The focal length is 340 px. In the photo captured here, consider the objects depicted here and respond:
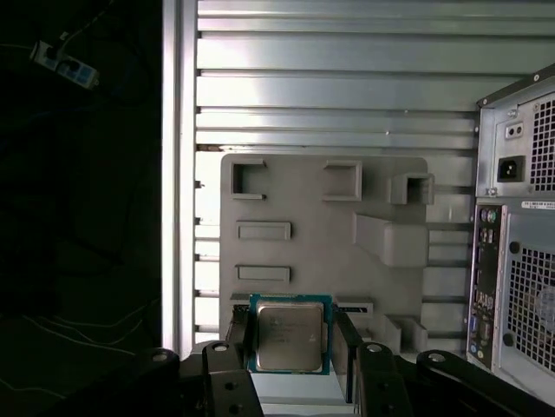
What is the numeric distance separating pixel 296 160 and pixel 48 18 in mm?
1318

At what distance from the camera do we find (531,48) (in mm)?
354

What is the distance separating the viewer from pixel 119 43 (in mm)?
1191

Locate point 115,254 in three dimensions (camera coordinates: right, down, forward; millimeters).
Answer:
(-578, 144, 1235)

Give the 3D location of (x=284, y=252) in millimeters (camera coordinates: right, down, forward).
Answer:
(10, 40, 367)

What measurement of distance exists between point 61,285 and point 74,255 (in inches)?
4.83

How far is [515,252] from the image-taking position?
292 millimetres

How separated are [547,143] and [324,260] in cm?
22.1

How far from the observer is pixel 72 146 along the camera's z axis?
1.21 meters

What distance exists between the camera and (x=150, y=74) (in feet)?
3.93

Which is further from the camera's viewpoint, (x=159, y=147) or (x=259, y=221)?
(x=159, y=147)

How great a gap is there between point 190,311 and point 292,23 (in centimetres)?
33.0

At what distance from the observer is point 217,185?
0.37 metres

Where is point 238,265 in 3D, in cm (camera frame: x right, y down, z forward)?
(-3.9, 5.3, 36.6)

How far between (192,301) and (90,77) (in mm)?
1141

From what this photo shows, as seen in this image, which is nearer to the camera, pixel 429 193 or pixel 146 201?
pixel 429 193

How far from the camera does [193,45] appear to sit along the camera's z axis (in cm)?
36.4

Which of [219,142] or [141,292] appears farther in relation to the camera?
[141,292]

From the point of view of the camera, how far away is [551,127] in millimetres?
277

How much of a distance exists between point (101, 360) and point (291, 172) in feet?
4.12

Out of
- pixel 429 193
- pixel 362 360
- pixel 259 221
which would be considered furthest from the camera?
pixel 259 221

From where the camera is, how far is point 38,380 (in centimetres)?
127.8

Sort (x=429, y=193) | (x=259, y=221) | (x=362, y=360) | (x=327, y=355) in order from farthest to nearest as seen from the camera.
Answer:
(x=259, y=221) → (x=429, y=193) → (x=327, y=355) → (x=362, y=360)
